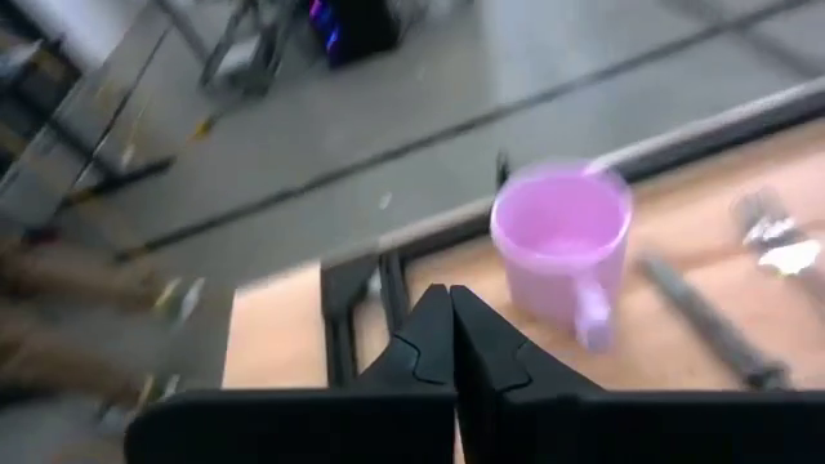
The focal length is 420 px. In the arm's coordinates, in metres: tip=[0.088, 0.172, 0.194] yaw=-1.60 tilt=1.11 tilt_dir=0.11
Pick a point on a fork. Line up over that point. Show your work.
Fork: pixel (789, 250)
Where the gripper would land: below the image
Offset right in the image ≈ 0.224 m
Offset up in the image ≈ 0.143 m
Image right, in the arm's axes = (cos(yaw), sin(yaw)) = (cos(-1.60), sin(-1.60)) = (-0.029, -1.000)
Image up, in the arm's axes = (-sin(yaw), cos(yaw)) = (1.000, -0.029)
Move = offset right · image right + offset up · image up = 0.224 · (-0.029, -1.000) + 0.143 · (1.000, -0.029) = (0.137, -0.228) m
Goal = tip + move = (0.088, 0.172) + (0.137, -0.228) = (0.225, -0.056) m
Distance to move = √(0.137² + (-0.228)²) = 0.266 m
Lined up already (within 0.02 m)? 0.266 ≥ 0.02, so no
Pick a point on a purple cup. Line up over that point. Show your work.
Purple cup: pixel (562, 208)
Where the gripper would land: below the image
Offset right in the image ≈ 0.065 m
Offset up in the image ≈ 0.174 m
Image right, in the arm's axes = (cos(yaw), sin(yaw)) = (cos(-1.60), sin(-1.60)) = (-0.029, -1.000)
Image up, in the arm's axes = (-sin(yaw), cos(yaw)) = (1.000, -0.029)
Move = offset right · image right + offset up · image up = 0.065 · (-0.029, -1.000) + 0.174 · (1.000, -0.029) = (0.172, -0.070) m
Goal = tip + move = (0.088, 0.172) + (0.172, -0.070) = (0.260, 0.102) m
Distance to move = √(0.172² + (-0.070)²) = 0.186 m
Lined up already (within 0.02 m)? 0.186 ≥ 0.02, so no
